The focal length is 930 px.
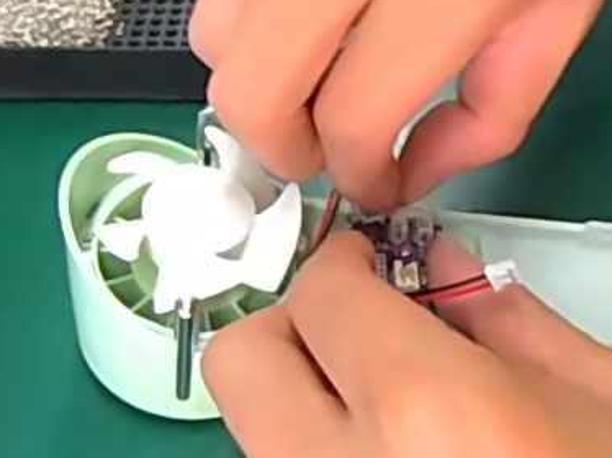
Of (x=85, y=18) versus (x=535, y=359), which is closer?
(x=535, y=359)

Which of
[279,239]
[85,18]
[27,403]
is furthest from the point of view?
[27,403]

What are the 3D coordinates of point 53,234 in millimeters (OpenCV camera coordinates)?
(-158, 4, 572)

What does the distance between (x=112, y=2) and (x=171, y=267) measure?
0.478 ft

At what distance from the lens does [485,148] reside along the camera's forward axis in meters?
0.225

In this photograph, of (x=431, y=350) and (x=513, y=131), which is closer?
(x=431, y=350)

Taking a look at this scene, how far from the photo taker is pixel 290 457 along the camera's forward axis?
0.165 m

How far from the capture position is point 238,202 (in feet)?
0.732

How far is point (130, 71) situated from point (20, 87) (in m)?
0.039

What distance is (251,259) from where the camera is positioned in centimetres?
22.2

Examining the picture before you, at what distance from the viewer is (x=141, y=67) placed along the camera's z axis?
30.7 centimetres

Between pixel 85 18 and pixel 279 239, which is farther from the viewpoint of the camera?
pixel 85 18

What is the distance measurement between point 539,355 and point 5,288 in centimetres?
43.8

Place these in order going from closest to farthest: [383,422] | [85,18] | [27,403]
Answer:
[383,422] < [85,18] < [27,403]

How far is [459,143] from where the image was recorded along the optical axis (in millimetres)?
223

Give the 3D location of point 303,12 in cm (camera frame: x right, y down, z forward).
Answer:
(-0.1, -4.4, 18.7)

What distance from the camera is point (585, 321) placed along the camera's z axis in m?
0.249

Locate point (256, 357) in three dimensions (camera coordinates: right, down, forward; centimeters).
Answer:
(-1.0, 2.6, 18.9)

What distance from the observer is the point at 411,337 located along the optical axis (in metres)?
0.163

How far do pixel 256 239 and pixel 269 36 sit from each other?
5.3 cm

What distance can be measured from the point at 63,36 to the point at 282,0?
0.490ft

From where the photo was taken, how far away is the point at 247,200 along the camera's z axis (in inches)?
8.83

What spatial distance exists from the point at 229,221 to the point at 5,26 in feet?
0.461
